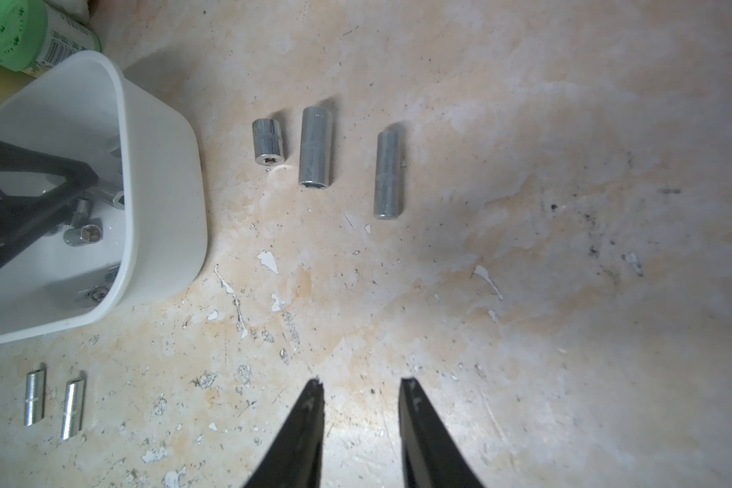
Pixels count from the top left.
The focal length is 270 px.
(1) If the green-lidded jar at [36, 36] stays put and the short socket at [266, 129] is nudged sideways toward it, is the short socket at [266, 129] nudged right or left?
Solution: left
(2) Sideways bump of the green-lidded jar at [36, 36] with the gripper: trailing edge is left or right, camera view?
Solution: right
(3) Reading the picture upward from its lower edge, which comes last, the short socket at [266, 129] or the green-lidded jar at [36, 36]?
Solution: the green-lidded jar
